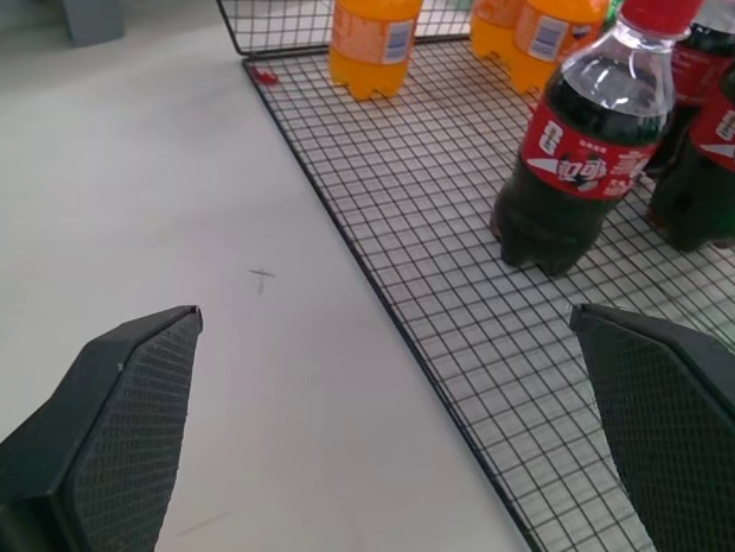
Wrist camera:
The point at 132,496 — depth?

About 6.9 cm

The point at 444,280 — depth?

About 31.5 cm

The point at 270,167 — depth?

About 35.3 cm

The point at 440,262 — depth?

About 32.4 cm

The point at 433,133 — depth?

About 41.1 cm

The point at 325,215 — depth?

About 33.3 cm

